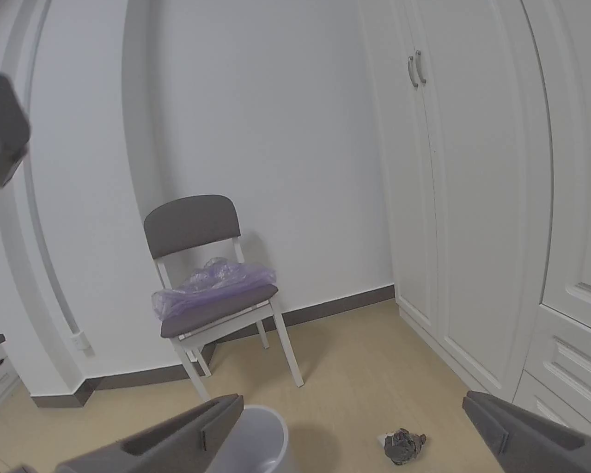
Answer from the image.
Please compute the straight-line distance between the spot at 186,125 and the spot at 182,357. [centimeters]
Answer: Roughly 106.4 cm in a straight line.
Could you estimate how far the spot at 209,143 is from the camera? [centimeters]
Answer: It's roughly 119.2 cm from the lens.
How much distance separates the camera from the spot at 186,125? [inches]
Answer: 46.1 in.
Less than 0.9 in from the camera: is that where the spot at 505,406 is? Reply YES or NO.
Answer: NO
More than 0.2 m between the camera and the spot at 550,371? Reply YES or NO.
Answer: YES
